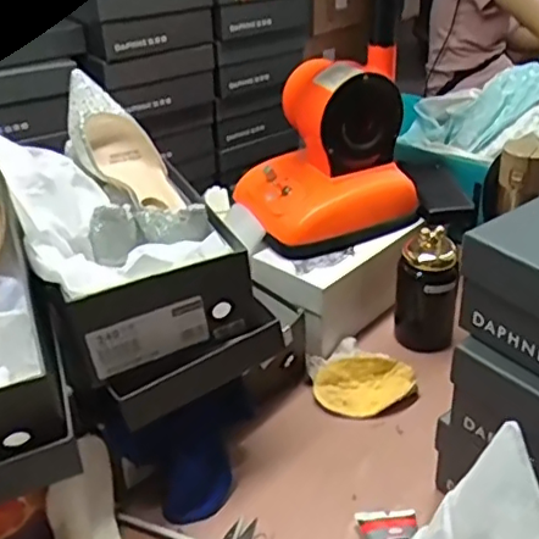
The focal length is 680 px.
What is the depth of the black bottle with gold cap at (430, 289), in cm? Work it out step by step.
Opposite edges: (430, 227), (423, 352)
Actual span parallel to the image plane ≈ 15.8 cm
Span in pixels = √((430 - 423)² + (352 - 227)²) = 125 px
Distance = focal length × actual span / span in pixels = 680 × 15.8 / 125 = 86.0 cm
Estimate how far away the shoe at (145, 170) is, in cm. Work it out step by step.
Opposite edges: (71, 74), (204, 238)
Actual span parallel to the image plane ≈ 22.2 cm
Span in pixels = √((204 - 71)² + (238 - 74)²) = 211 px
Distance = focal length × actual span / span in pixels = 680 × 22.2 / 211 = 71.5 cm
